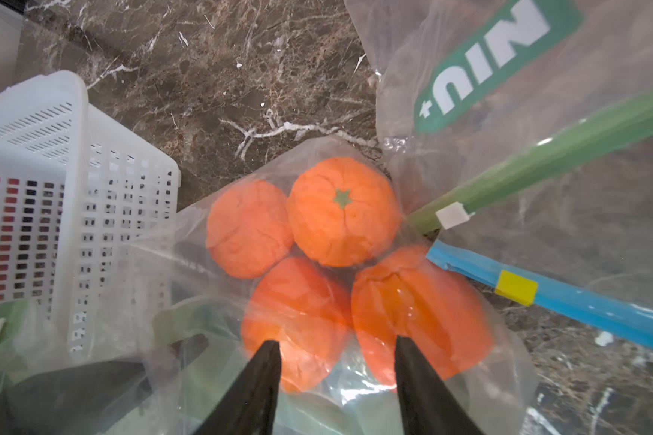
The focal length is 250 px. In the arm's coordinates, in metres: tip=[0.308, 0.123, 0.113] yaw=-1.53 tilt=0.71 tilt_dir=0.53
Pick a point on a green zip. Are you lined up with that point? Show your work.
Green zip: at (562, 149)
Spot straight below the gripper: (369, 322)
Error right in the image ≈ 0.077 m
Error up in the image ≈ 0.068 m
Image right, in the arm's axes = (cos(yaw), sin(yaw)) = (cos(-1.53), sin(-1.53)) = (0.041, -0.999)
Image up, in the arm's axes = (-sin(yaw), cos(yaw)) = (0.999, 0.041)
Move = error right × image right + error up × image up = 0.077 × (0.041, -0.999) + 0.068 × (0.999, 0.041) = (0.071, -0.074) m
New position = tip + move = (0.308, 0.123) + (0.071, -0.074) = (0.379, 0.049) m
Distance to move = √(0.071² + (-0.074)²) = 0.103 m
Lined up (within 0.02 m)? 0.103 ≥ 0.02, so no
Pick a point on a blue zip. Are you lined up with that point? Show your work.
Blue zip: at (601, 312)
Spot straight below the gripper: (369, 322)
Error right in the image ≈ 0.098 m
Error up in the image ≈ 0.013 m
Image right, in the arm's axes = (cos(yaw), sin(yaw)) = (cos(-1.53), sin(-1.53)) = (0.041, -0.999)
Image up, in the arm's axes = (-sin(yaw), cos(yaw)) = (0.999, 0.041)
Move = error right × image right + error up × image up = 0.098 × (0.041, -0.999) + 0.013 × (0.999, 0.041) = (0.017, -0.097) m
New position = tip + move = (0.308, 0.123) + (0.017, -0.097) = (0.325, 0.026) m
Distance to move = √(0.017² + (-0.097)²) = 0.098 m
Lined up (within 0.02 m)? 0.098 ≥ 0.02, so no
